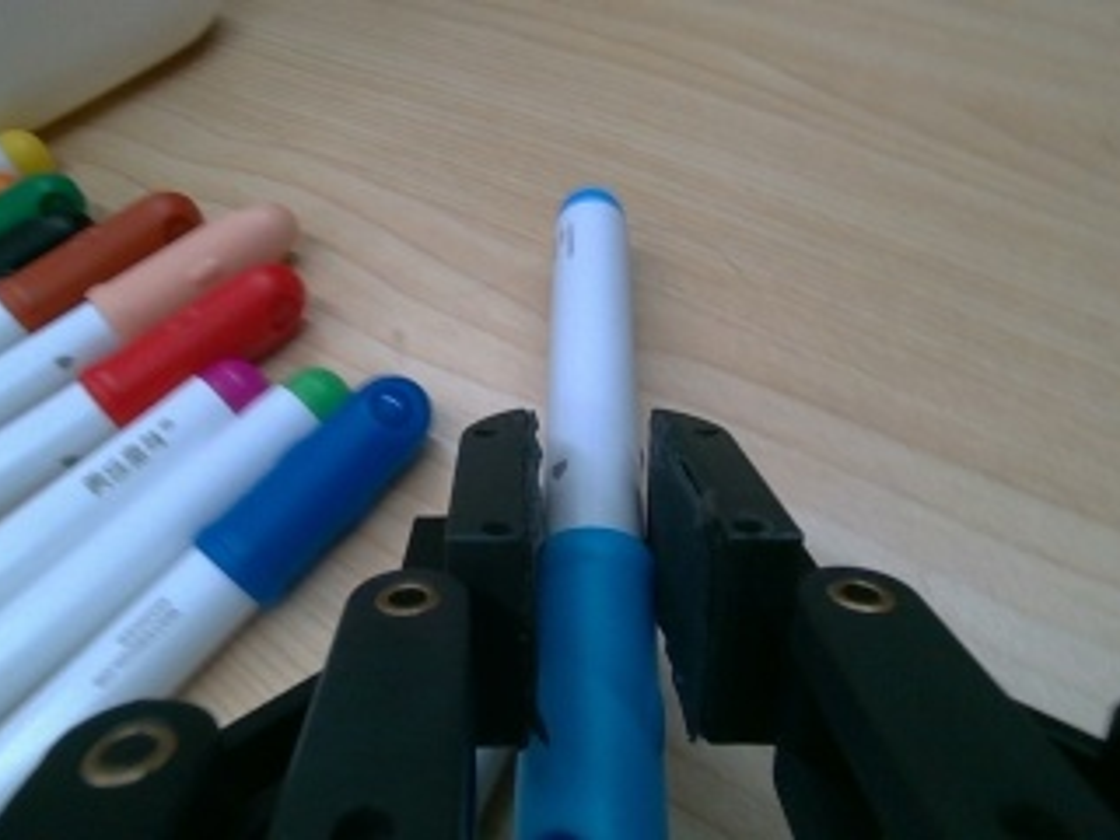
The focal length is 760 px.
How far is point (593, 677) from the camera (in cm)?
7.7
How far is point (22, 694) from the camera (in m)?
0.121
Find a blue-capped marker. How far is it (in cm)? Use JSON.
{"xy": [264, 544], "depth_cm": 13.0}
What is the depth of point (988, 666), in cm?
11.7
